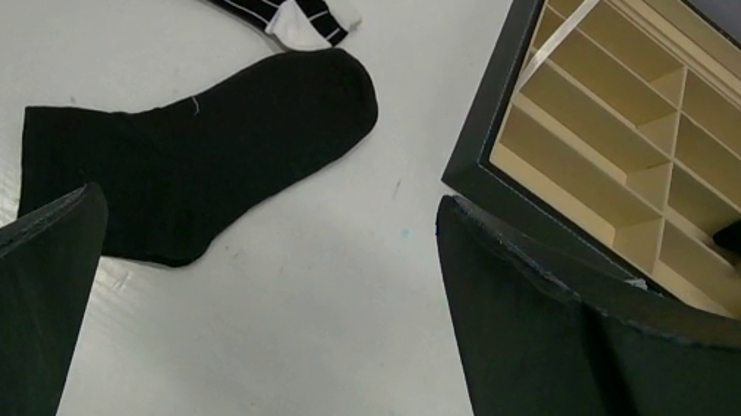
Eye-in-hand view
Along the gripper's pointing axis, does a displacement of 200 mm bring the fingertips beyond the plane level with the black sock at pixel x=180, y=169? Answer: yes
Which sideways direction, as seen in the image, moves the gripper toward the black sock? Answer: left
